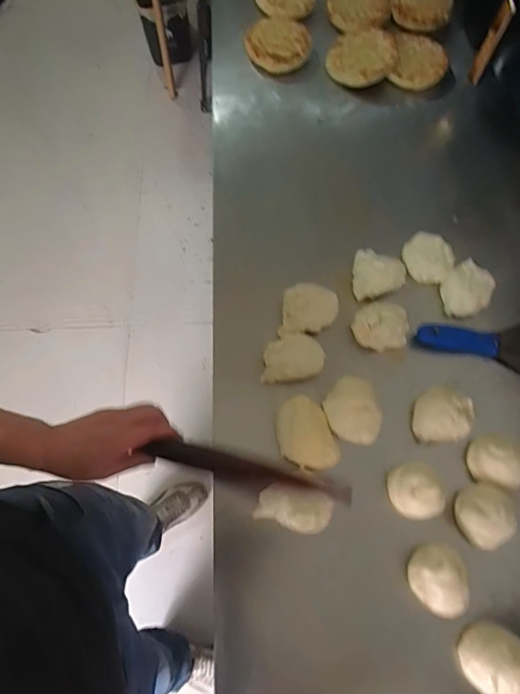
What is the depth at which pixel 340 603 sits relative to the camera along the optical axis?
2.532ft

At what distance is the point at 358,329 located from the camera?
65.5cm

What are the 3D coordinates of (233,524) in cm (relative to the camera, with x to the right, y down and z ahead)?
(-5.5, 37.4, 92.3)

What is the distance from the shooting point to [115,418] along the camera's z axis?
54.4 centimetres

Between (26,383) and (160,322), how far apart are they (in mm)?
608

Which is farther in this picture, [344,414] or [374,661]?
[374,661]

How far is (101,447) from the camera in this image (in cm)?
53.3

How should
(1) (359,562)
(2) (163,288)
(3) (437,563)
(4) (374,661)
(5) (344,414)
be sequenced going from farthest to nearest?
(2) (163,288), (1) (359,562), (4) (374,661), (5) (344,414), (3) (437,563)

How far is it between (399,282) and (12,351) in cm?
161.2

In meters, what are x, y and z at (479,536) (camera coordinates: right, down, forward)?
(0.274, 0.237, 0.546)

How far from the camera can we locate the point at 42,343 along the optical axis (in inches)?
69.22

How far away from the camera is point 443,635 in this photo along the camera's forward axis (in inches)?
25.93

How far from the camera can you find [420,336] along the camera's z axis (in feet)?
2.179

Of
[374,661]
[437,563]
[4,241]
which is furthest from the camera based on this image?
[4,241]

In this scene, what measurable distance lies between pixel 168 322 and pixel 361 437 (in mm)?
1225

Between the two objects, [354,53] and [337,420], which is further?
[354,53]

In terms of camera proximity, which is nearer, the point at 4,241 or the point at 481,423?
the point at 481,423

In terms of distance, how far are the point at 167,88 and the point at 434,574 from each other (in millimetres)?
2182

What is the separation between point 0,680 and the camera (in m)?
0.376

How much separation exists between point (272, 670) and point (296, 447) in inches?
17.34

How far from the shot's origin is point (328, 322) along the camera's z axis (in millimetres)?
667

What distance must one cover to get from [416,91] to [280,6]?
35.7 centimetres

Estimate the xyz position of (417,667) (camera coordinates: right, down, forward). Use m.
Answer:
(0.233, 0.474, 0.647)
